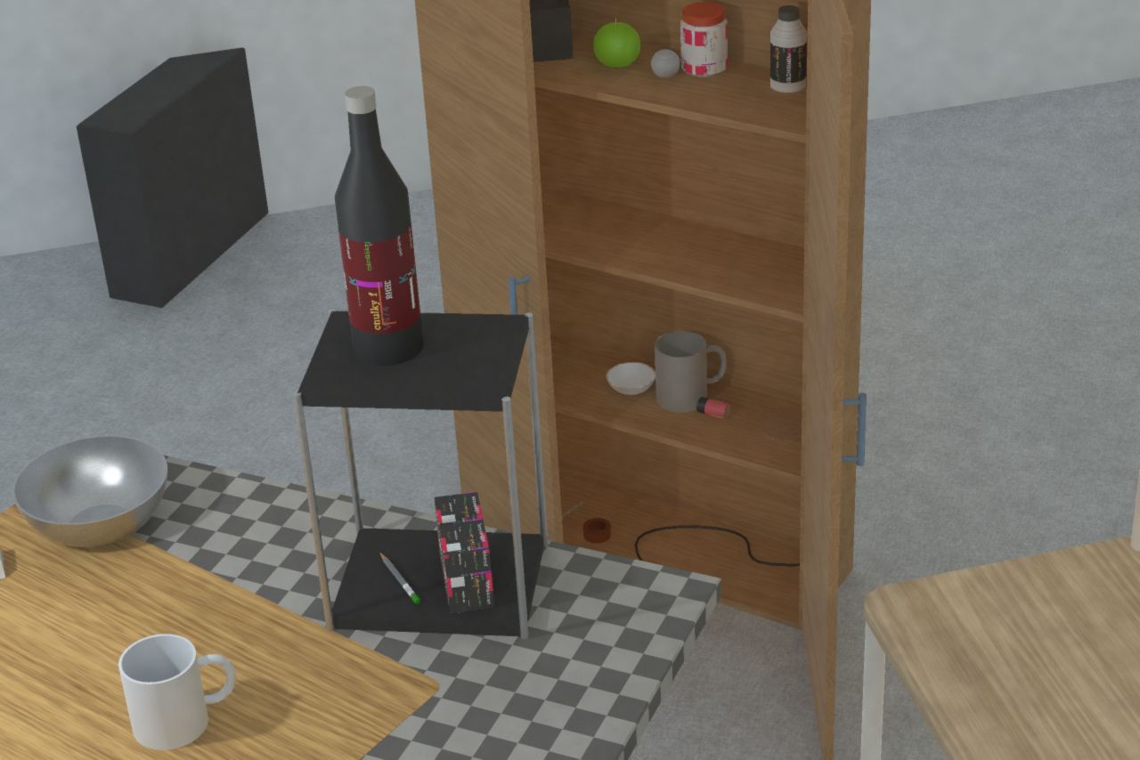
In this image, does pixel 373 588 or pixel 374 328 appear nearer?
pixel 374 328

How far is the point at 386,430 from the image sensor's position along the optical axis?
3953mm

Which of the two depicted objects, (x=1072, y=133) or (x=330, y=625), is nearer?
(x=330, y=625)

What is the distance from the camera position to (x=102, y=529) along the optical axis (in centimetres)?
242.3

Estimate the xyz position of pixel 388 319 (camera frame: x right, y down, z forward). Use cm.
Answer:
(-19.1, -6.4, 217.2)

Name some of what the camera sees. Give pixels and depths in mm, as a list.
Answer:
- bowl (92, 489): 2565 mm
- pencil (401, 579): 2369 mm

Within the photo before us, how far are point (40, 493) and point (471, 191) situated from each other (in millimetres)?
936

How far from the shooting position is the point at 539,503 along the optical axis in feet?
7.91

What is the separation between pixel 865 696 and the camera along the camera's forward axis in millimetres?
2814

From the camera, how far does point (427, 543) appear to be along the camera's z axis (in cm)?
243.6

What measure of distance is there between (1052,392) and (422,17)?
1518 millimetres

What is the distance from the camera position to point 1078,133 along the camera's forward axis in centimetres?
487.2

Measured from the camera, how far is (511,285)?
10.186 feet

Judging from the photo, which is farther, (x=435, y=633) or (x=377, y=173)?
(x=435, y=633)

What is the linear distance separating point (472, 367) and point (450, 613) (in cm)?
30.7

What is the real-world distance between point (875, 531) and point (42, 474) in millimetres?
1602

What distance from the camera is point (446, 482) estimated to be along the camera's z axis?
12.458 feet

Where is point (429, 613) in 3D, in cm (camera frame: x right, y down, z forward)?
(-15.8, 26.3, 232.6)
